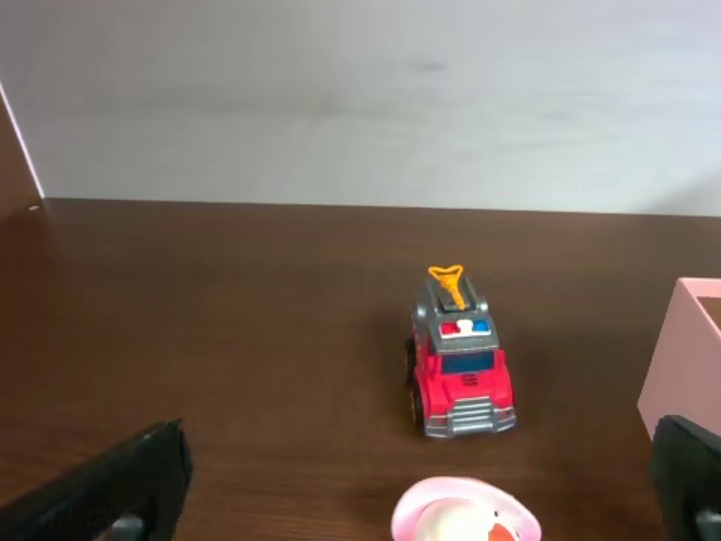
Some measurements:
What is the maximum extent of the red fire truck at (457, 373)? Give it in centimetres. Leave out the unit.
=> 10.7
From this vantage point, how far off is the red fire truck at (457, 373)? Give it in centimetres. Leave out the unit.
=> 29.8
